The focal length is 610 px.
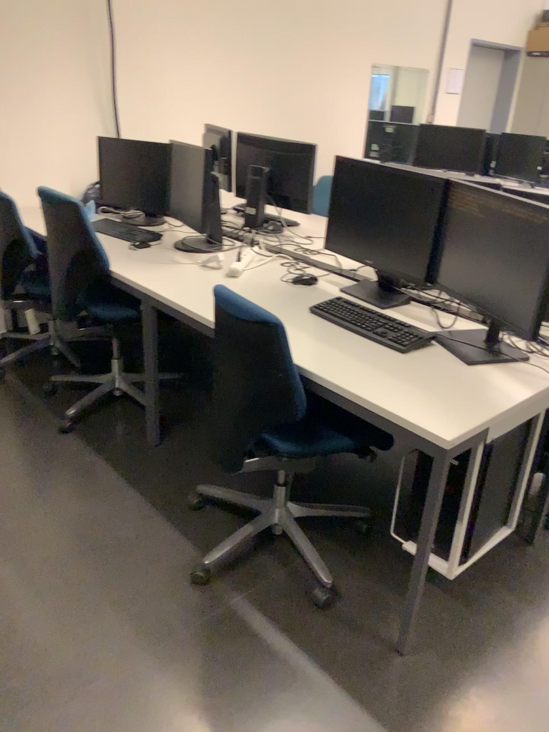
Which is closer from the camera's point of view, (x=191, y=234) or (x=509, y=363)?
(x=509, y=363)

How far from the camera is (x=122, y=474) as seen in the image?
2.46 meters

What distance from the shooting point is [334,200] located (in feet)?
7.89

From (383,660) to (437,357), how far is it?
0.90m

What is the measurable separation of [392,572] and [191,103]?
328 cm

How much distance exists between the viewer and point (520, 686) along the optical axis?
5.49ft

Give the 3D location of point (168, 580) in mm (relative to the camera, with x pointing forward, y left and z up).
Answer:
(1948, 337, -715)

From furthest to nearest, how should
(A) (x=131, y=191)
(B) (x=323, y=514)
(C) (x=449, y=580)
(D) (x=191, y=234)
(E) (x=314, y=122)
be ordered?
(E) (x=314, y=122) > (A) (x=131, y=191) > (D) (x=191, y=234) > (B) (x=323, y=514) > (C) (x=449, y=580)

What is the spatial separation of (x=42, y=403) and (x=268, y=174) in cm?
168

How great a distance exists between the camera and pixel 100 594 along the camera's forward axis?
1.87 metres

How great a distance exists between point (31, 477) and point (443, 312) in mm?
1731

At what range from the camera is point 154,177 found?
10.8ft

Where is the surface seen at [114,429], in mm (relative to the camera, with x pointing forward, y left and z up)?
(2748, 721, -322)

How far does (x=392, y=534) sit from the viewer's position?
197 centimetres

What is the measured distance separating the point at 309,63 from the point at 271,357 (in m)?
3.62

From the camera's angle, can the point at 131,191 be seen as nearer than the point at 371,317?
No

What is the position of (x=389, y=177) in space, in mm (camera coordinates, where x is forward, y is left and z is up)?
(2184, -416, 652)

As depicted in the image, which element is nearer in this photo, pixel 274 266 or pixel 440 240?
pixel 440 240

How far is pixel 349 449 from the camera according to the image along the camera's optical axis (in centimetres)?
196

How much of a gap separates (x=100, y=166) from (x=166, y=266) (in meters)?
1.36

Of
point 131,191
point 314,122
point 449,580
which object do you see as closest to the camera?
point 449,580

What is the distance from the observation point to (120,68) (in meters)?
3.62

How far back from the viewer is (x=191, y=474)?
2.49m
